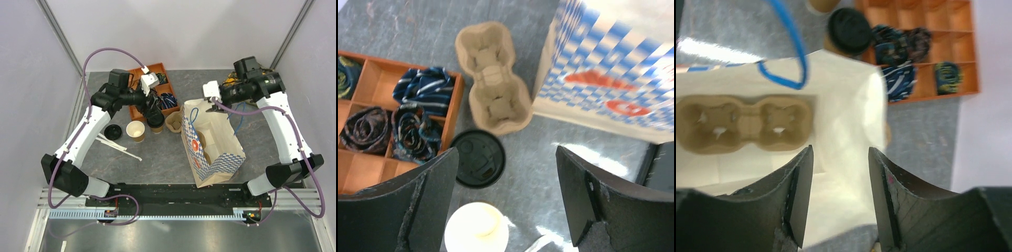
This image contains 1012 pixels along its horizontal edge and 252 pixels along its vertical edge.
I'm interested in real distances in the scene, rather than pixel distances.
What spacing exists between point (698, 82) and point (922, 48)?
439 millimetres

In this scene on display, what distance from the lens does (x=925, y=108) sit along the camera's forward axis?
568 mm

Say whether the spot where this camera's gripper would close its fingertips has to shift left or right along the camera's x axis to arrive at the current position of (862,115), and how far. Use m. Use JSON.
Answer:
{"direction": "right", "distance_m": 0.023}

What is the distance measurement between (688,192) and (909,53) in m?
0.476

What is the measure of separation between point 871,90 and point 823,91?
14.9cm

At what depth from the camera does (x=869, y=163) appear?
14.5cm

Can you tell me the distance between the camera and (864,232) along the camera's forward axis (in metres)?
0.498

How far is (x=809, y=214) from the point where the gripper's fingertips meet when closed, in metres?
0.120

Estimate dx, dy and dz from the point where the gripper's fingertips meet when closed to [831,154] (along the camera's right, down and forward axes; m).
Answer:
(-0.017, 0.025, 0.177)

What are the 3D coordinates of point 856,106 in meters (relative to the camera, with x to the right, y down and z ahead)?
(0.015, -0.023, 0.234)

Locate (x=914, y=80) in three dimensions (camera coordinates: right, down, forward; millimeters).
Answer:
(159, -102, 457)

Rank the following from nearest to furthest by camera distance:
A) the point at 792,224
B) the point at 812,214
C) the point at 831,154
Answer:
the point at 792,224, the point at 812,214, the point at 831,154

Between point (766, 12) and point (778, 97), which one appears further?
point (766, 12)

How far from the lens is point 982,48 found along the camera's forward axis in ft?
1.945

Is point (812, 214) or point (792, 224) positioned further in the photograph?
point (812, 214)

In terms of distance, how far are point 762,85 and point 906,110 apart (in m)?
0.376

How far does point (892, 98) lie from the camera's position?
0.460 metres

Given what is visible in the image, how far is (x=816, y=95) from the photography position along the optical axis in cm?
37.5

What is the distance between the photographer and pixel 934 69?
514mm

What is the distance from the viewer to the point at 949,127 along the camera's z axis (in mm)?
603

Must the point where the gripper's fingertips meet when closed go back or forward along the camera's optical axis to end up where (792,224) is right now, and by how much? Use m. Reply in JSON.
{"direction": "back", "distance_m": 0.058}

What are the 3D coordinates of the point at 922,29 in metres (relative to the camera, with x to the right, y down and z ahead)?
(0.183, -0.223, 0.470)

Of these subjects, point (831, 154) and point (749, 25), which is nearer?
point (831, 154)

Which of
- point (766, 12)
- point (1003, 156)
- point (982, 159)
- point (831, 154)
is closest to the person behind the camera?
point (831, 154)

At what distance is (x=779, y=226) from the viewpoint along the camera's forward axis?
0.073m

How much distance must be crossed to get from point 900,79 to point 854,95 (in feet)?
0.815
